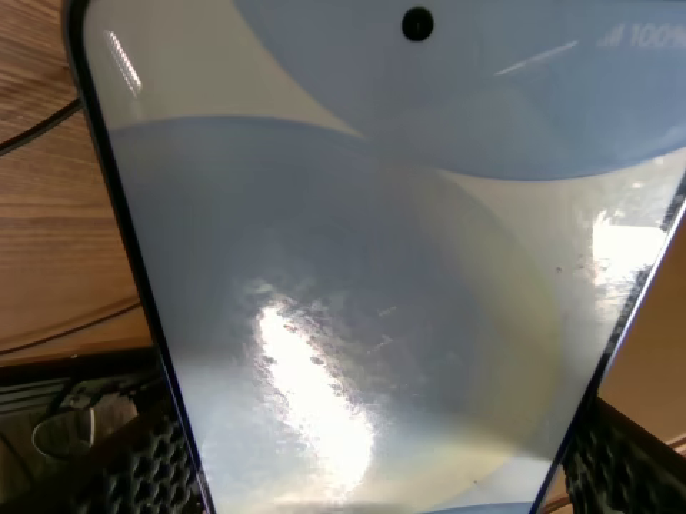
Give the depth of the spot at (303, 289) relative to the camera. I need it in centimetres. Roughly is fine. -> 7 cm
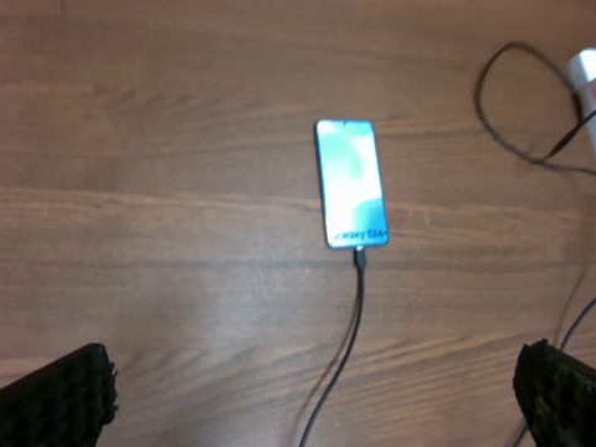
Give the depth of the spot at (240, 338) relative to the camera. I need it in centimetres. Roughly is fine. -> 42 cm
